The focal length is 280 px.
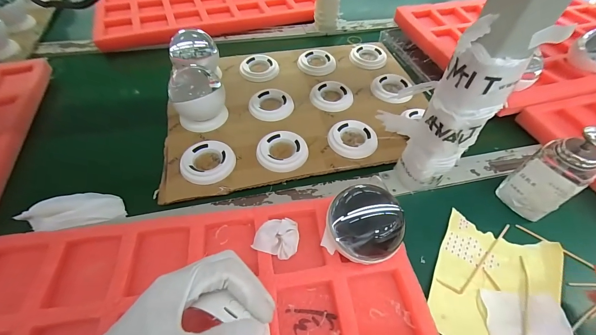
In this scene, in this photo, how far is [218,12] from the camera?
62.9 cm

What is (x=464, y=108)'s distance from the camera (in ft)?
0.871

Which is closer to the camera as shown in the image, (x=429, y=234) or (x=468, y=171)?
(x=429, y=234)

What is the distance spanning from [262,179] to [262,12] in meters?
0.455

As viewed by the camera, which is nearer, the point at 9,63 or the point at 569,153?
the point at 569,153

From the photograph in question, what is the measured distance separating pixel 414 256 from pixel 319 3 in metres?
0.525

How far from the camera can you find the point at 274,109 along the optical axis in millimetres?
447

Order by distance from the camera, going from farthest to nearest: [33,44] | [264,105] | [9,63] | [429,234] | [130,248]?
[33,44] > [9,63] > [264,105] > [429,234] > [130,248]

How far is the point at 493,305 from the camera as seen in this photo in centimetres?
28.7

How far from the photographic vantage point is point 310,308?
0.269 m

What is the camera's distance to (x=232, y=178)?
370 millimetres

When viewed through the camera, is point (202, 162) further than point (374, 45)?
No

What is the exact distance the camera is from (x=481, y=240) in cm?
33.4

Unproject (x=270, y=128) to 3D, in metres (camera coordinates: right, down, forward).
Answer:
(-0.041, -0.059, 0.427)

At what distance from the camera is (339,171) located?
389mm

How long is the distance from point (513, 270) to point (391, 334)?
169mm

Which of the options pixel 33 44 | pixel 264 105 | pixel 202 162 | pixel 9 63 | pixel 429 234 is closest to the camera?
pixel 429 234

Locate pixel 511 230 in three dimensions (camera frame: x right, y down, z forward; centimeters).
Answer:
(26.2, 7.7, 34.4)

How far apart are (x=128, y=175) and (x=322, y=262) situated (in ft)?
1.638

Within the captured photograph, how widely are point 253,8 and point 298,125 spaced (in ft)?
1.269

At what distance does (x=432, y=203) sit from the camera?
36.3cm

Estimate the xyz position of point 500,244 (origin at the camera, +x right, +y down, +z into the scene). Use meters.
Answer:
(0.240, 0.092, 0.332)

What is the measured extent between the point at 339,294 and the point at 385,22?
0.642 metres
